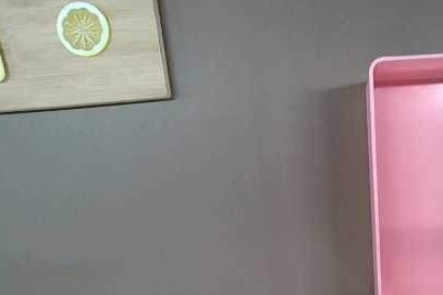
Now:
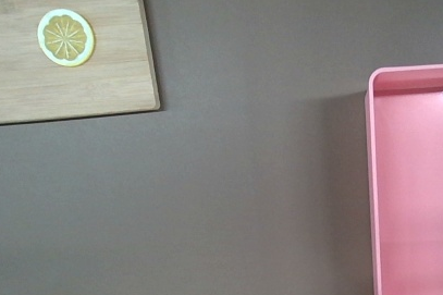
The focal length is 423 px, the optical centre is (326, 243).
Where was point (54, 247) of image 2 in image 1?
[68, 230]
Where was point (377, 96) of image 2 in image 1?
[377, 86]
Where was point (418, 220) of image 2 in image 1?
[417, 207]
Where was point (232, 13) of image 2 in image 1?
[240, 7]
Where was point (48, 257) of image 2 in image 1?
[62, 240]
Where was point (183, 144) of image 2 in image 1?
[192, 131]
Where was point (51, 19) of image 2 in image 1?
[70, 11]
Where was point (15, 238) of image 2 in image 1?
[31, 222]
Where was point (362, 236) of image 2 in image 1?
[363, 222]
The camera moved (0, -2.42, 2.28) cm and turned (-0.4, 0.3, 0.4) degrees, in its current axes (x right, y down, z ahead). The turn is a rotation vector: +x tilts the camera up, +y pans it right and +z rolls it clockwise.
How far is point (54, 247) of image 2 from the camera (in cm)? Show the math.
In image 1: (68, 230)
Lens distortion: small
Without the rotation = (68, 230) rotated by (0.4, -0.3, -0.4) degrees = (65, 229)
Shift in y = 229 - 247 = -18 px
Pixels from centre = 229 - 243 = -14 px
Depth = (focal length × move down - pixels from centre × move ahead) / shift = (423 × (-2.42) - (-14) × 2.28) / (-18) = (-1023.66 - (-31.92)) / (-18) = -991.74 / (-18) = 55.1 cm
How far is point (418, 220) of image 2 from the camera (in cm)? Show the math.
In image 1: (417, 207)
Lens distortion: small
Without the rotation = (417, 207) rotated by (0.4, -0.3, -0.4) degrees = (414, 203)
Shift in y = 203 - 220 = -17 px
Pixels from centre = 203 - 243 = -40 px
Depth = (focal length × move down - pixels from centre × move ahead) / shift = (423 × (-2.42) - (-40) × 2.28) / (-17) = (-1023.66 - (-91.2)) / (-17) = -932.46 / (-17) = 54.9 cm
